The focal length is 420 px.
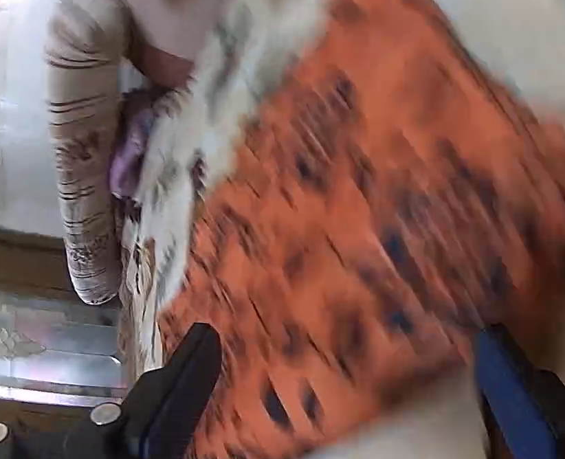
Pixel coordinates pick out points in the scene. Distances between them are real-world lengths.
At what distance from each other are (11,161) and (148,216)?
0.776 meters

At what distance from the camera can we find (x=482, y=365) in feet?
0.318

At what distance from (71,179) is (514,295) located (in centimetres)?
80.7

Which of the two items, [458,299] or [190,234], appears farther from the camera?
[190,234]

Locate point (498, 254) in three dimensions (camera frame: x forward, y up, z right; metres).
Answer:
(0.135, -0.010, 0.076)

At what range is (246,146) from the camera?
383 mm

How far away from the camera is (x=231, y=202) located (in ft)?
1.259

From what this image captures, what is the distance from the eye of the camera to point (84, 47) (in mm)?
580

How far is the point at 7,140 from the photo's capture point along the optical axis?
1.142 m

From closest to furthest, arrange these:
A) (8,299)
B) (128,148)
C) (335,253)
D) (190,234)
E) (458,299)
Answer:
(458,299)
(335,253)
(190,234)
(128,148)
(8,299)

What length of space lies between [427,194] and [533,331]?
7.2cm

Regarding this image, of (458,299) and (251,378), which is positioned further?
(251,378)

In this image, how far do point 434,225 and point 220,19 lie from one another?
61.7 centimetres

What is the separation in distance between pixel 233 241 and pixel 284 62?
18.2 centimetres

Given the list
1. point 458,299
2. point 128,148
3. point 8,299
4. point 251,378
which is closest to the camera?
point 458,299

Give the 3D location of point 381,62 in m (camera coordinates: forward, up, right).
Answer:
(0.211, 0.091, 0.052)

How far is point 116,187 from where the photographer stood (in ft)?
2.729

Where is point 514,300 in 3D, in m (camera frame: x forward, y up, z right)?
(0.130, -0.026, 0.080)

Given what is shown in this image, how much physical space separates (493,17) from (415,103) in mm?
64

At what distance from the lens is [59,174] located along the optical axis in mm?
739

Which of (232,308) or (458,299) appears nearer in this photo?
(458,299)

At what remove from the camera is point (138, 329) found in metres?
0.848

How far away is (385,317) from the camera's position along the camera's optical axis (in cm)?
17.3
